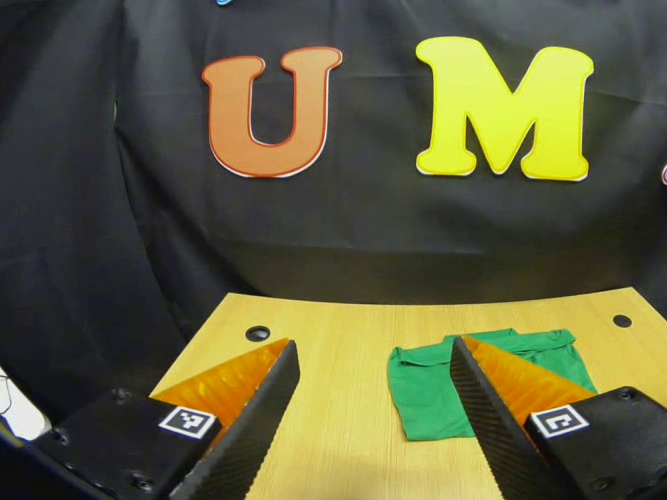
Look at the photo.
Q1. The surface at (553, 245) further away than the green shirt located at (434, 392)?
Options: No | Yes
A1. Yes

Q2. Report the depth value at the surface at (479, 405).
Options: 8.0 in | 4.0 in
A2. 4.0 in

Q3. Depth to the surface at (373, 258), please.
Options: 25.0 in | 77.3 in | 44.0 in | 14.2 in
A3. 25.0 in

